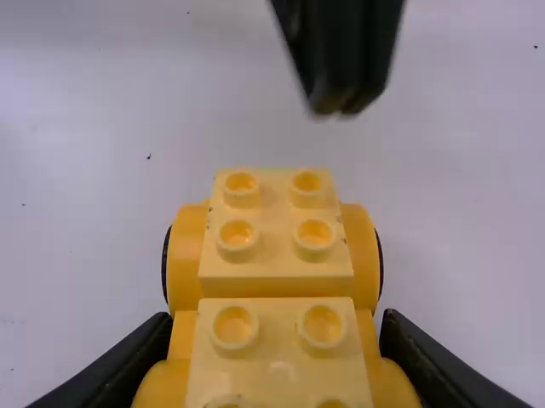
- Determine the additional camera distance of the spot at pixel [356, 163] over the spot at pixel [314, 338]. Measure in centimetres.
- That's about 9.5 centimeters.
- depth from camera for the spot at pixel [309, 22]
Measure in centimetres.
- Its depth is about 4.7 centimeters.
- Let me know whether the spot at pixel [423, 65] is farther from the camera than 40 centimeters. Reply YES or NO.
- NO.
- What depth would a depth sensor at the camera report for the spot at pixel [406, 328] (centimetres)?
- 7.7 centimeters or so.
- Between the spot at pixel [406, 328] and the spot at pixel [423, 65], how far is it (centimetres)?
- About 20.5 centimeters.
- From this vantage point, how far off is the spot at pixel [408, 164] (centimetres)?
- It's roughly 15.9 centimeters from the lens.
- What's the camera depth reading for the spot at pixel [454, 124] (centimetres)?
- About 18.2 centimeters from the camera.
